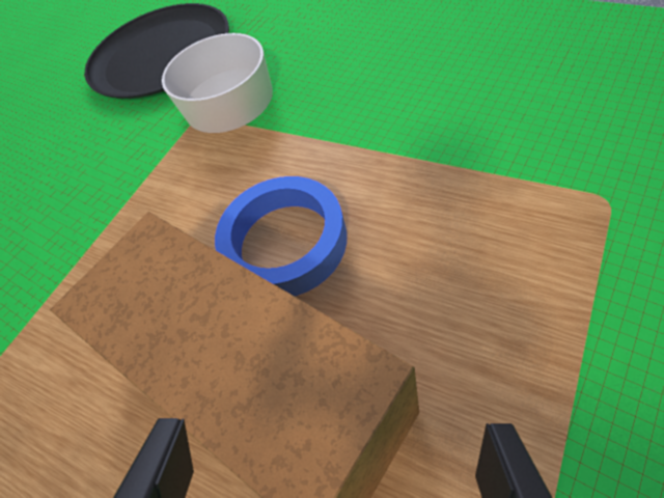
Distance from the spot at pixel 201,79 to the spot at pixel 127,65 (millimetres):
134
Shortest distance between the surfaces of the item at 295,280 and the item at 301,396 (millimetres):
8
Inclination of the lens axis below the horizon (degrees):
55
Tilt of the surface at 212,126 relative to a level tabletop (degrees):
85
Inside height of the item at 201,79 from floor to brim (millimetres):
39
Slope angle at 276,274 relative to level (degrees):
0
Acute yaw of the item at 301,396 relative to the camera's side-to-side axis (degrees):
35
